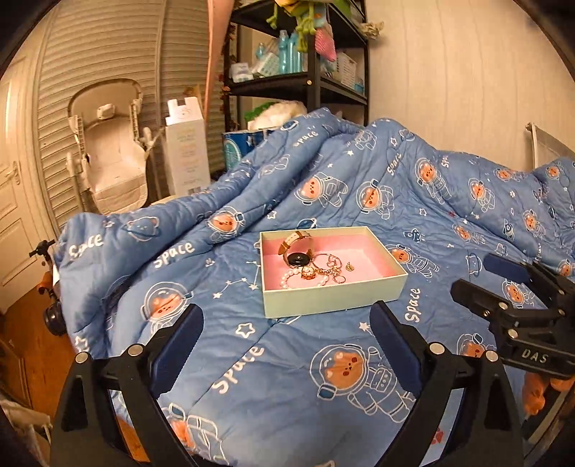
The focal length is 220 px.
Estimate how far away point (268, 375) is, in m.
0.196
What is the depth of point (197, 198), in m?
0.403
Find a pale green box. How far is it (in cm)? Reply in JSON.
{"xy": [334, 298], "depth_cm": 26.6}
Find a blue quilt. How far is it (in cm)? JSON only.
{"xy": [252, 359], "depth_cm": 21.2}
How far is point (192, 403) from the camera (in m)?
0.158
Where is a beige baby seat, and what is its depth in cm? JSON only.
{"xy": [111, 144], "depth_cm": 87.4}
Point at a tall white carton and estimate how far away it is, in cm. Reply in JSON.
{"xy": [187, 144], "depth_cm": 53.1}
